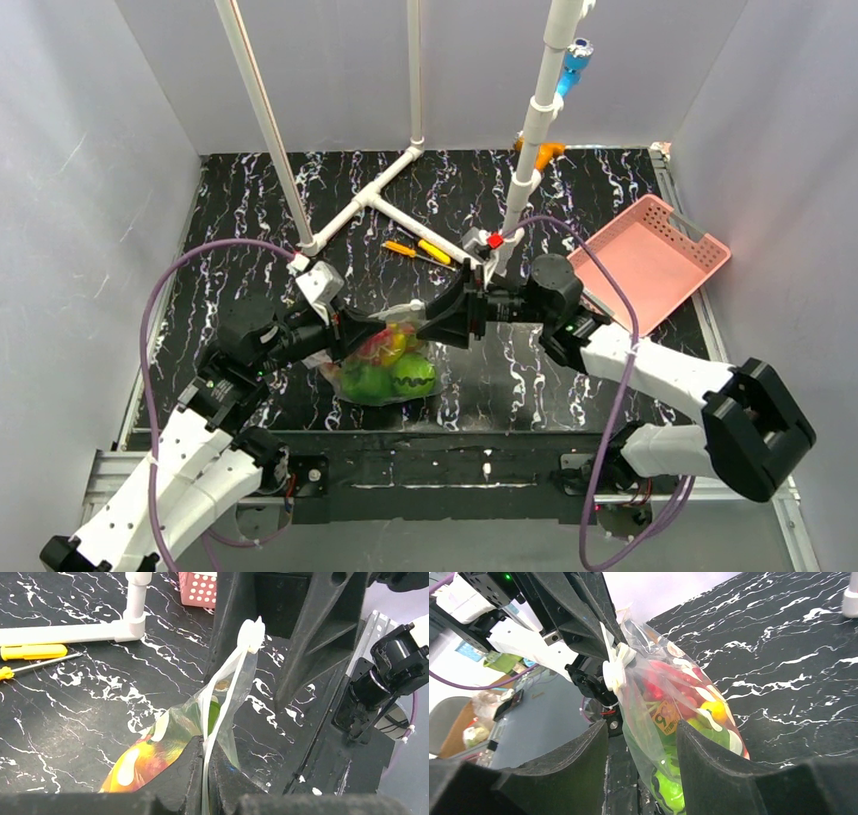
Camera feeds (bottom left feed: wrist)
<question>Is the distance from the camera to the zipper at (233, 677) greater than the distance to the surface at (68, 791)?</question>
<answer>nope</answer>
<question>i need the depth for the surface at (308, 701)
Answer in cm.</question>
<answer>50.9 centimetres</answer>
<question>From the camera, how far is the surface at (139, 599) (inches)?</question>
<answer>16.1 inches</answer>
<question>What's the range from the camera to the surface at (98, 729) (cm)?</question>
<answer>38.1 centimetres</answer>
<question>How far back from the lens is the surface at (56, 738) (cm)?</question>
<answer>36.0 centimetres</answer>
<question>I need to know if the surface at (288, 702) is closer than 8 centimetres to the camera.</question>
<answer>nope</answer>
